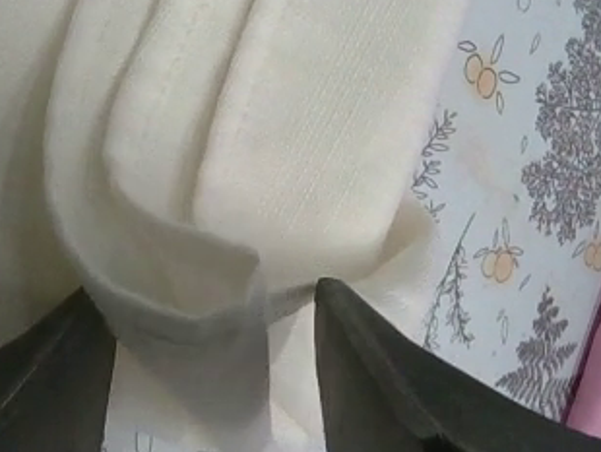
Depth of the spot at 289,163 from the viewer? 17.3 cm.
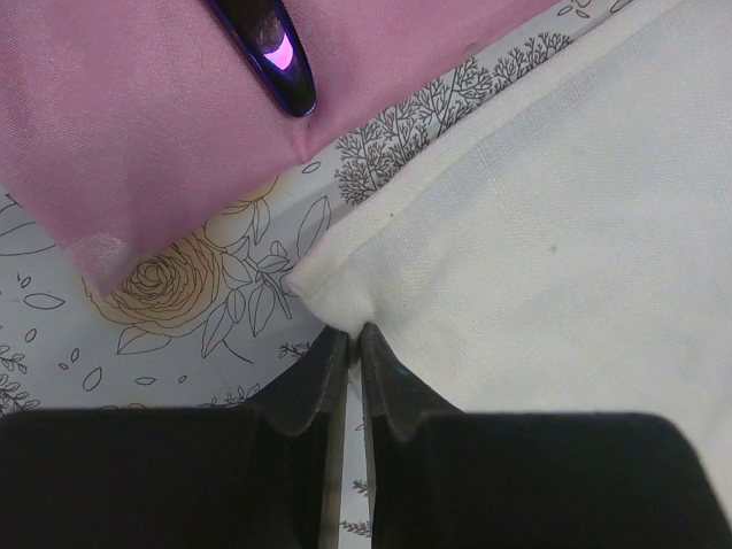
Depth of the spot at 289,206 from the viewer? 13.5 cm.
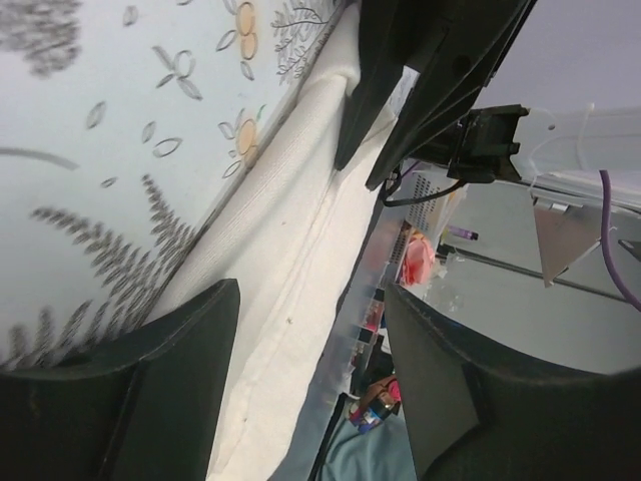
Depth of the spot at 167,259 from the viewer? 11.6 cm.
